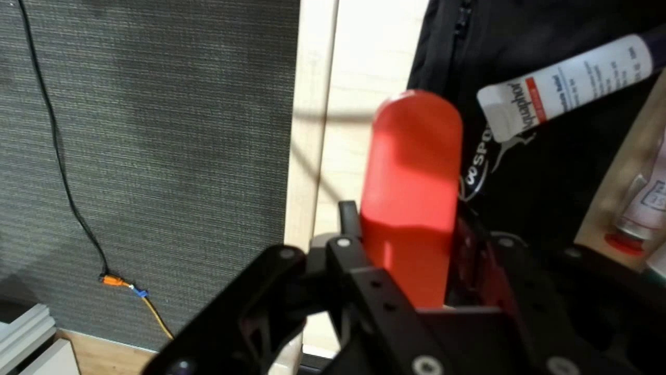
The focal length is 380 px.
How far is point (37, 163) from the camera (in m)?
1.165
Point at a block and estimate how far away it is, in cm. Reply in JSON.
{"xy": [413, 172], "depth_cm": 14.9}
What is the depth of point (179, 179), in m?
1.097
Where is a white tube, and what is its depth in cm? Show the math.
Pixel: (567, 86)
Opposite edges: (569, 58), (588, 103)
Apparent span = √((588 − 569)² + (103 − 58)²) = 49 px
Actual span ≈ 2.1 cm
Depth = focal length × actual span / apparent span = 380 × 2.1 / 49 = 16.3 cm
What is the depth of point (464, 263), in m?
0.147
